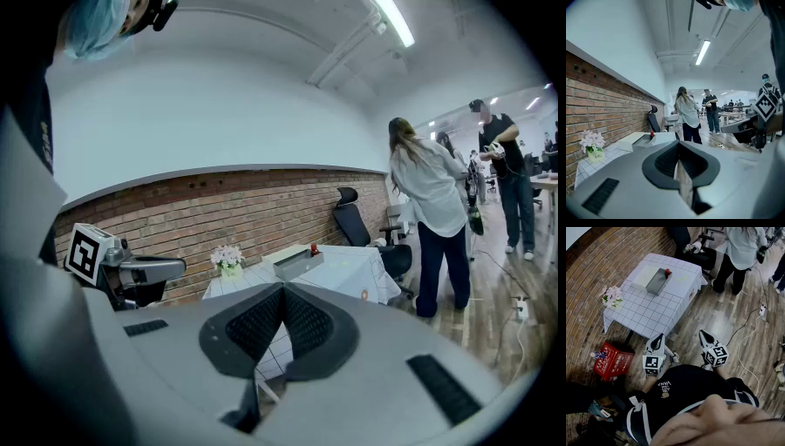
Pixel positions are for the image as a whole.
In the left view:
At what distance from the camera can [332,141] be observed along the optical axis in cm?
133.0

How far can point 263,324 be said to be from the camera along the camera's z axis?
0.257ft

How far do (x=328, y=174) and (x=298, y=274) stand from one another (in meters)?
1.22

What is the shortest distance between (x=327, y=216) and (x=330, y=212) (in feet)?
0.26

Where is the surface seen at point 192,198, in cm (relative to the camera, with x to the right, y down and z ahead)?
(-58.9, -14.2, 77.3)

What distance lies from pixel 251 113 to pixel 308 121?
0.64m

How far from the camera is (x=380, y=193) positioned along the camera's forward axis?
83.05 inches

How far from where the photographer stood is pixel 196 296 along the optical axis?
0.71 metres

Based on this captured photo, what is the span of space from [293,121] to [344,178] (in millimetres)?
946

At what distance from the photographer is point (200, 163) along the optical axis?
69.2cm

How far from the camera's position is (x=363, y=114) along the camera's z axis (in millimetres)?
2135

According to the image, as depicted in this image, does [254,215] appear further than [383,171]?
No

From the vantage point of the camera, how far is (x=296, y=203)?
1.16 metres

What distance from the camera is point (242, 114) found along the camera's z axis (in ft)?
2.77

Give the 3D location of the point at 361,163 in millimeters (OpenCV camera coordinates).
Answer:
(1123, -787, 1594)

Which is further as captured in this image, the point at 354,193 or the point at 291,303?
the point at 354,193

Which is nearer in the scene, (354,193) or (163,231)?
(163,231)

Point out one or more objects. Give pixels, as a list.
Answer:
- box (296, 263)
